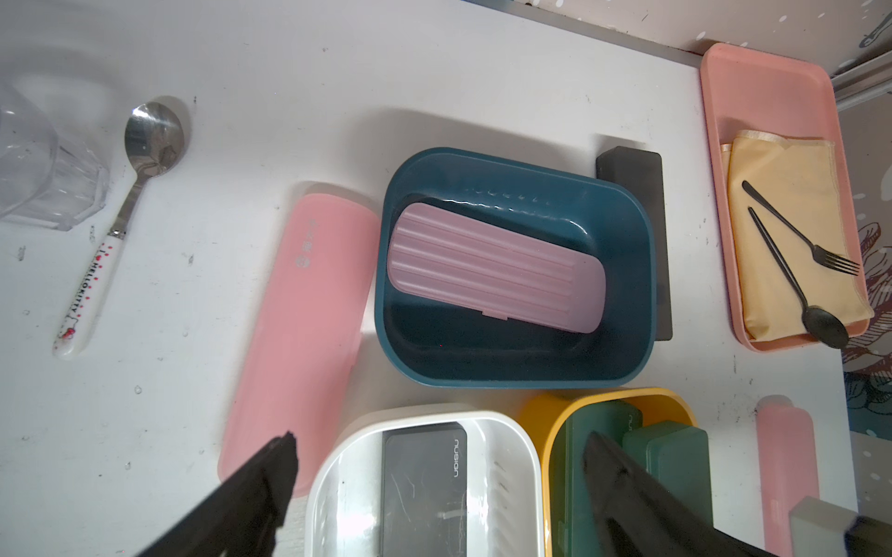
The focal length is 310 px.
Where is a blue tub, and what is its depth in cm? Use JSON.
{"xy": [450, 346], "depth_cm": 28.7}
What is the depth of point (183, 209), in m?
0.244
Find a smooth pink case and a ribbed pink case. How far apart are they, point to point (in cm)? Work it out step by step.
Smooth pink case: pixel (304, 343), depth ≈ 24.5 cm
Ribbed pink case: pixel (456, 260), depth ≈ 27.1 cm
Difference in the image plane ≈ 13.5 cm
Depth difference = 27.1 − 24.5 = 2.6 cm
Straight-line distance = √(difference in the image plane² + depth difference²) = √(13.5² + 2.6²) = 13.7 cm
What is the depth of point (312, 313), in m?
0.249
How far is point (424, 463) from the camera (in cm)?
24.9
